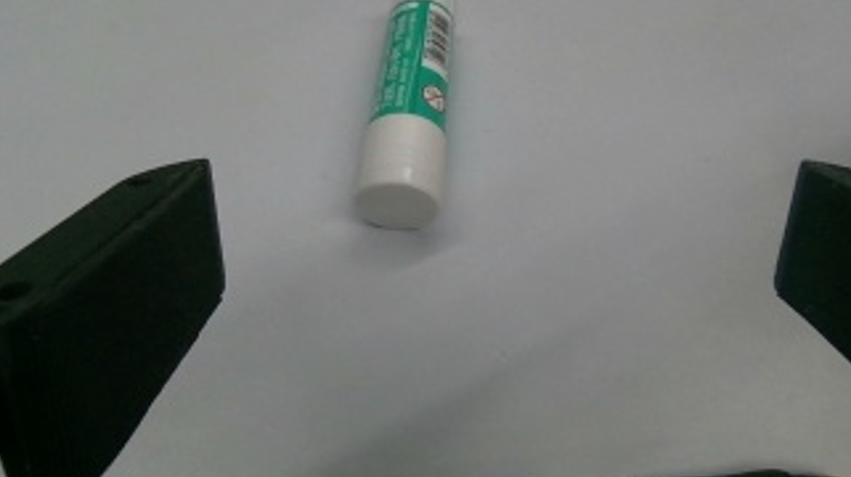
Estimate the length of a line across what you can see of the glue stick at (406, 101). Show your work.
Actual size ≈ 2.2 cm
Edge pixels: (378, 98), (447, 107)
Apparent size = √((447 - 378)² + (107 - 98)²) = 70 px
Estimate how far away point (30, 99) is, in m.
0.187
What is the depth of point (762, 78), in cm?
24.7
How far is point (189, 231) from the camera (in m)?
0.081
